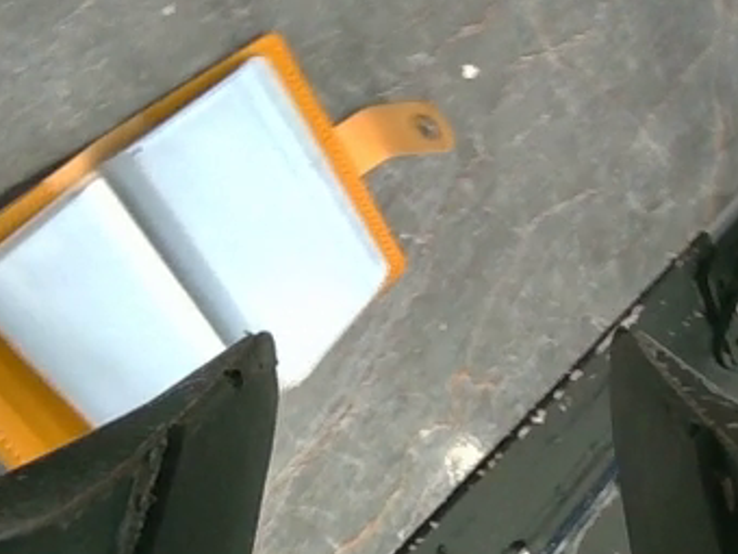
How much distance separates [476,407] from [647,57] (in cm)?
21.6

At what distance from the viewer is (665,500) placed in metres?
0.107

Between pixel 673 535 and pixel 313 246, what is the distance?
208 mm

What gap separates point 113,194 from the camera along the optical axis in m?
0.258

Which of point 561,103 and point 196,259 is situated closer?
point 196,259

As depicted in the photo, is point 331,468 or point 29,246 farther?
point 331,468

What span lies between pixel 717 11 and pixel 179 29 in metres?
0.349

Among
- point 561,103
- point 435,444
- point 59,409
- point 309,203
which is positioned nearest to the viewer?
point 59,409

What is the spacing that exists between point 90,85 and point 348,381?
139mm

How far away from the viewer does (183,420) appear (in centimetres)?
10.3

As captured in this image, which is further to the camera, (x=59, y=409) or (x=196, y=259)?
(x=196, y=259)

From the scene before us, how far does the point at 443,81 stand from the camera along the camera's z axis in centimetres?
35.4

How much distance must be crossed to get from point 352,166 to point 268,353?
7.27 inches

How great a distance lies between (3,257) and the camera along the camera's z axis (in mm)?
224

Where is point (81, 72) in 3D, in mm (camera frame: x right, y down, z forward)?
(-86, -62, 263)

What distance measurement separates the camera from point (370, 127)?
1.062ft

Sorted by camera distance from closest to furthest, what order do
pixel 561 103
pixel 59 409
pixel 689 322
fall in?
1. pixel 59 409
2. pixel 561 103
3. pixel 689 322

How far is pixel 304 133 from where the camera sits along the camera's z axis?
30.0 cm

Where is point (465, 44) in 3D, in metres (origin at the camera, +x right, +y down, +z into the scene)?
(0.042, -0.100, 0.360)

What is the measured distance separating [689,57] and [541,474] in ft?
0.829

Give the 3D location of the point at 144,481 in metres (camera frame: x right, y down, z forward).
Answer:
(-0.022, 0.020, 0.088)

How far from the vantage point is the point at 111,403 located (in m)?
0.252

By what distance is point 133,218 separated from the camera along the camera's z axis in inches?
10.39
